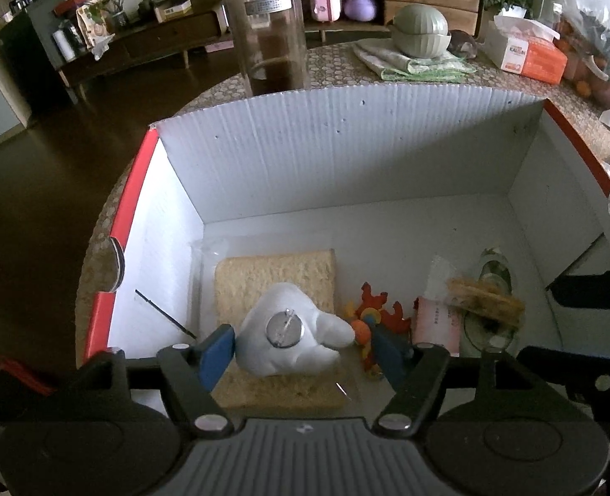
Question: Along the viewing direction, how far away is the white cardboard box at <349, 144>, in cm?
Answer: 20.0

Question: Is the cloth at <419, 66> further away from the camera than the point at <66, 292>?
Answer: No

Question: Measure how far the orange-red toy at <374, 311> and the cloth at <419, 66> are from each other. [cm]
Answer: 36.1

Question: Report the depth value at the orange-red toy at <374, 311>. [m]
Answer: 0.188

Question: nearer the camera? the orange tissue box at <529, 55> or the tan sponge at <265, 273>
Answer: tan sponge

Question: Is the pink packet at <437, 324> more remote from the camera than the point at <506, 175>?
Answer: No

